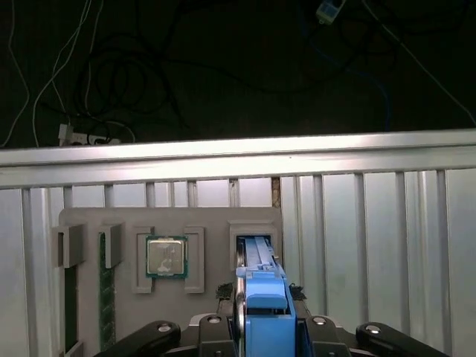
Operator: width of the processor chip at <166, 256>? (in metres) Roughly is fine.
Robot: 0.03 m
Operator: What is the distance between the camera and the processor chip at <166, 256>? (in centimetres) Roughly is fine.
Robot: 26 cm
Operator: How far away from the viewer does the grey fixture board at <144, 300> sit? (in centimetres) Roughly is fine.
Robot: 27 cm
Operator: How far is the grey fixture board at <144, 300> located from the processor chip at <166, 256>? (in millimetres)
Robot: 50 mm
